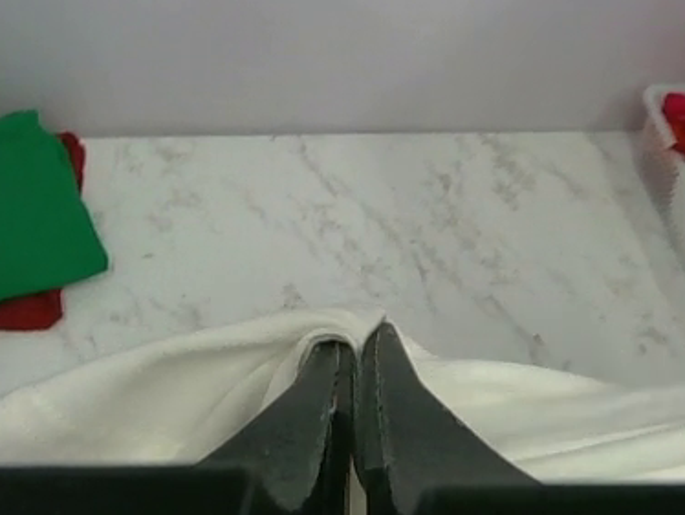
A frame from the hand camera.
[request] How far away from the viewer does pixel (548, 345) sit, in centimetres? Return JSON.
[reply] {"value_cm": 78.7}
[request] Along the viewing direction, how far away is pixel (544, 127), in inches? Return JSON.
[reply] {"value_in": 38.9}
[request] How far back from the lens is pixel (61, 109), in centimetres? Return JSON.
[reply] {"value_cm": 80.6}
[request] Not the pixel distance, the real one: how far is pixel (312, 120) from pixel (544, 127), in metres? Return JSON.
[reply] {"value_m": 0.334}
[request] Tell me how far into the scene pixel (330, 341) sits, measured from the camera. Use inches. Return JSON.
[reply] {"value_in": 5.1}
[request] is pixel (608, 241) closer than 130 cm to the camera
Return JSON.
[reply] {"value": true}
